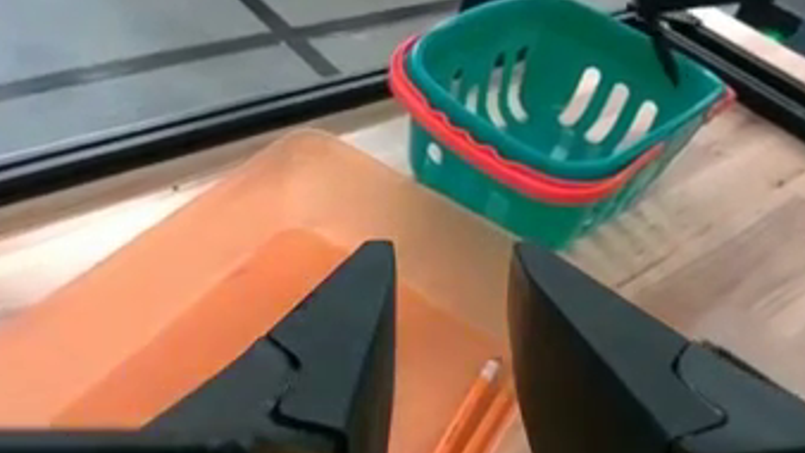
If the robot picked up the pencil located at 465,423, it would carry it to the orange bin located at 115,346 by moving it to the left in the frame.
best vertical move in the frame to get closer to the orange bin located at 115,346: down
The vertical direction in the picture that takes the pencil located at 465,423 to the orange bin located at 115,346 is up.
